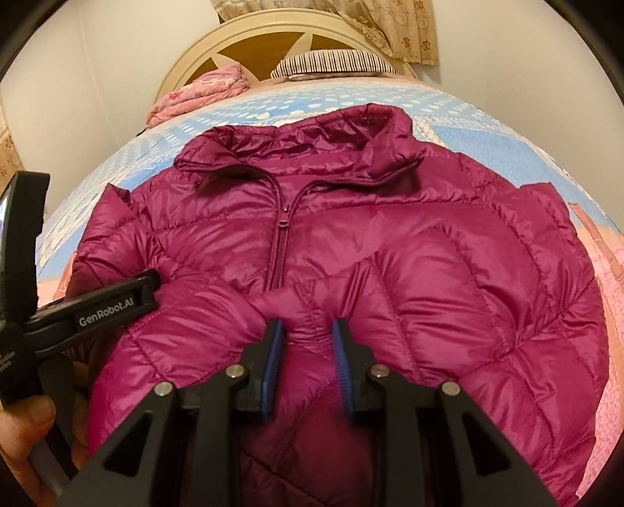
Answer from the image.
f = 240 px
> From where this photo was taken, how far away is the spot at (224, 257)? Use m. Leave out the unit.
0.153
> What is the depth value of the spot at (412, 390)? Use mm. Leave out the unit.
67
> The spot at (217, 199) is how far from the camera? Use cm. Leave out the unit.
18.5
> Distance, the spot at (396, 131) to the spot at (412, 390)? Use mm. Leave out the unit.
174
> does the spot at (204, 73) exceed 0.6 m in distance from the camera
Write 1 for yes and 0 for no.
1
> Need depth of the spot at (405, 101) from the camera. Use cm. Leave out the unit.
45.5
